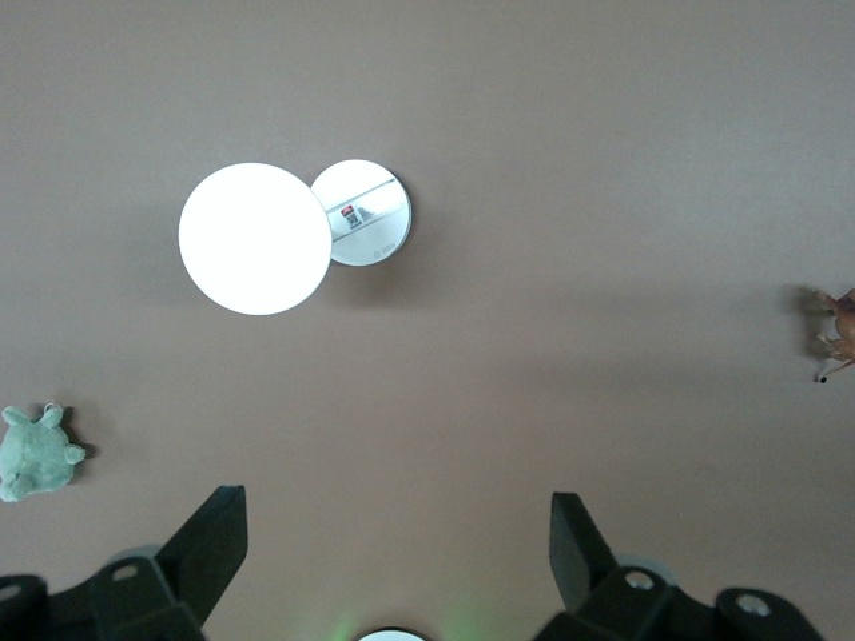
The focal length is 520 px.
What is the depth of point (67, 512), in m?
0.707
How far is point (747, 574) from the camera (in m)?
0.679
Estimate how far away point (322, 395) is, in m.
0.659
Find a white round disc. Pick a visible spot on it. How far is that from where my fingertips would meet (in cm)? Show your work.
Where the fingertips would meet: pixel (399, 522), depth ≈ 16.4 cm
White round disc: pixel (254, 230), depth ≈ 40.4 cm
Ahead = object depth - fingertip depth = 40.4 - 16.4 = 24.0 cm
Right of the fingertips ≈ -12.8 cm
Down from the fingertips ≈ -13.7 cm
Straight-line distance = sqrt(ahead^2 + right^2 + down^2) = sqrt(24.0^2 + (-12.8)^2 + (-13.7)^2) = 30.5 cm
